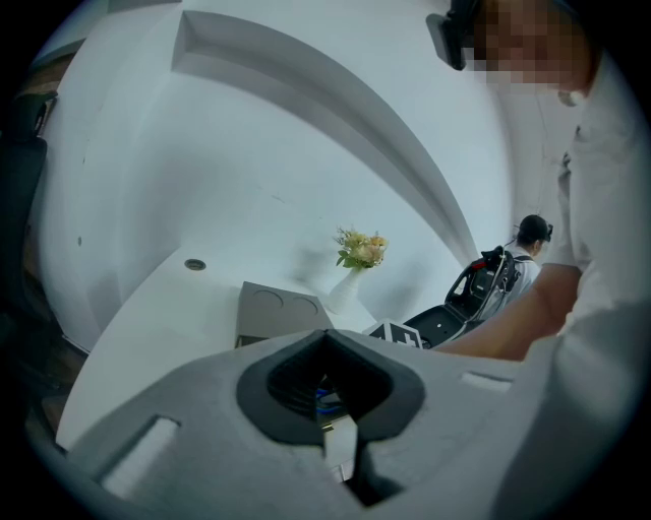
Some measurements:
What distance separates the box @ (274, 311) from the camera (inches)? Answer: 13.7 in or so.
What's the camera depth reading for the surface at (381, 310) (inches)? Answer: The camera is 41.3 in from the surface at (381, 310).
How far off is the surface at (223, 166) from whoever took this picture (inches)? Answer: 15.6 in or so.
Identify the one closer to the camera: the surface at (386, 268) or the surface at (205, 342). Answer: That's the surface at (205, 342).
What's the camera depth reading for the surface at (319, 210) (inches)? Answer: The surface at (319, 210) sits about 23.1 in away.
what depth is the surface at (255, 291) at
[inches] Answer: That's 14.9 in.
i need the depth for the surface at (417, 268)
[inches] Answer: 40.2 in from the camera.
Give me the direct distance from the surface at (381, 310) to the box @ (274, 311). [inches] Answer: I'd say 36.1 in.
